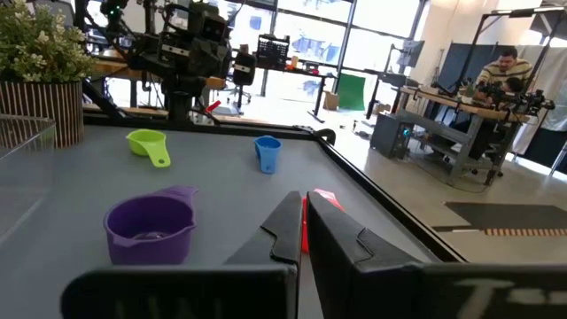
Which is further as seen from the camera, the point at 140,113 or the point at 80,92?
the point at 140,113

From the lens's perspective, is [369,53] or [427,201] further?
[369,53]

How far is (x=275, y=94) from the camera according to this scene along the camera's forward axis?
435.8 centimetres

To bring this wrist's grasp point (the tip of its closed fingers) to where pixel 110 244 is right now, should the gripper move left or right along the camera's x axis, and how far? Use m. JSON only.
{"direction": "left", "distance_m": 0.167}

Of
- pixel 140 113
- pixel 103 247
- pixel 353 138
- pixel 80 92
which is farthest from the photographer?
pixel 353 138

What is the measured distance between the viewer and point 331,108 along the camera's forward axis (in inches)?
175.64

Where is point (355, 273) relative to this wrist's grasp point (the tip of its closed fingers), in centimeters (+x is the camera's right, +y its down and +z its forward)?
(0.5, 0.5, -5.0)

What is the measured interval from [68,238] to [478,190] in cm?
338.1

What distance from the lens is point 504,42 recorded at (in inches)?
128.86

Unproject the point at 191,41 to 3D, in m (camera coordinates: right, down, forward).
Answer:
(-0.167, -0.222, 0.543)

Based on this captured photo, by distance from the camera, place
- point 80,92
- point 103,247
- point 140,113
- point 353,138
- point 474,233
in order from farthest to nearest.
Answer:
point 353,138 → point 474,233 → point 140,113 → point 80,92 → point 103,247

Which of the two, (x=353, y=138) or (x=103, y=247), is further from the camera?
(x=353, y=138)

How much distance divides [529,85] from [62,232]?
3.63 meters

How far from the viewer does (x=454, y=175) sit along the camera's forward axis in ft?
9.57

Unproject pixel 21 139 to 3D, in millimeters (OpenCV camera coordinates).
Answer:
(-335, -26, 373)

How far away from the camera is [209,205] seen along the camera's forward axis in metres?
0.42

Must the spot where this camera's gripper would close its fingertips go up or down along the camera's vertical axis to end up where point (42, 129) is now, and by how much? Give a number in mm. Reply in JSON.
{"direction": "up", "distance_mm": 53}

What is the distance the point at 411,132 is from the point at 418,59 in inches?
42.61

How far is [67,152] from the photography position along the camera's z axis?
0.50 metres

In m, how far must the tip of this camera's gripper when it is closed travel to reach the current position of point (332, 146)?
0.65

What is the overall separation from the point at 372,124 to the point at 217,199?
4.04 m

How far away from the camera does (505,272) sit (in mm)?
37

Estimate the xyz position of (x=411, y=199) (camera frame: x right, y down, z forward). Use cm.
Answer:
(109.4, 33.3, 243.4)

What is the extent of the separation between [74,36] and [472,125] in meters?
3.13

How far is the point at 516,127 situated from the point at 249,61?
3.27 m

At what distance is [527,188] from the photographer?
3.19m

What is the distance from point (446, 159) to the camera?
343.3cm
